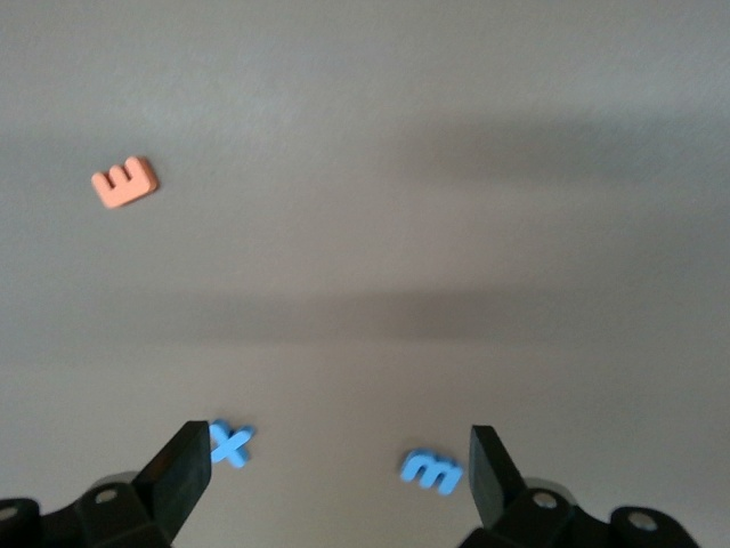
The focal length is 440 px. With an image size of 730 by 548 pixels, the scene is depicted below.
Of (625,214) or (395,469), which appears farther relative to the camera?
(395,469)

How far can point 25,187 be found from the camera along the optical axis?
0.861 feet

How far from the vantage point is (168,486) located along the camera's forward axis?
12.0 centimetres

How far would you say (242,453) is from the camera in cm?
30.9

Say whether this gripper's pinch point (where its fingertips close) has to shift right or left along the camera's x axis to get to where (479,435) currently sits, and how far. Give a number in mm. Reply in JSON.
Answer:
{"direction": "right", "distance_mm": 45}

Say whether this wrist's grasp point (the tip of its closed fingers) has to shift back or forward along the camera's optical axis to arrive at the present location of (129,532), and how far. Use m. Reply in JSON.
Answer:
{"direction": "back", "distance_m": 0.077}

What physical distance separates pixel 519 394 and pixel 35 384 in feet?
1.086

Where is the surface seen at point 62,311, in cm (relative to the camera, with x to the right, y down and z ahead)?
(-20.1, 2.1, 28.7)

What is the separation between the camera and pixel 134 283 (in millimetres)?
277

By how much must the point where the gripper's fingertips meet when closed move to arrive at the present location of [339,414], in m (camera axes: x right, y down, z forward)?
(-0.009, 0.029, 0.133)

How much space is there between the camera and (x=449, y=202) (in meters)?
0.247

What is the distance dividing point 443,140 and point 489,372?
14.4 cm

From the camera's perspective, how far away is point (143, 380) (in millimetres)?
300

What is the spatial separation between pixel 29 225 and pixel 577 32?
1.080ft

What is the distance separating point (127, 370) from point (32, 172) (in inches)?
5.33

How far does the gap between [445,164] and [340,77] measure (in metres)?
0.072

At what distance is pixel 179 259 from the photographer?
0.270 m

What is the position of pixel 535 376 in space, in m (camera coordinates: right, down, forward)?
(0.105, 0.061, 0.278)

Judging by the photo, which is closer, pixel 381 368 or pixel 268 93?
pixel 268 93

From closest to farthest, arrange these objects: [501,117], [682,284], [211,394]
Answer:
[501,117]
[682,284]
[211,394]

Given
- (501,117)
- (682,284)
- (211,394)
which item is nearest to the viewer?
(501,117)

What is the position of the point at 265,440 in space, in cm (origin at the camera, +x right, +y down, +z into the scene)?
(-7.2, 11.3, 30.8)

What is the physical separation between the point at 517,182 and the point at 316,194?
11.1 centimetres

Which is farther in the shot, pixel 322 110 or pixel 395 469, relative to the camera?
pixel 395 469

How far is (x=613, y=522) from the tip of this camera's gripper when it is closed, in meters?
0.093

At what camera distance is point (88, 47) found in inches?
9.23

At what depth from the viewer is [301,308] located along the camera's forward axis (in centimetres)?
27.4
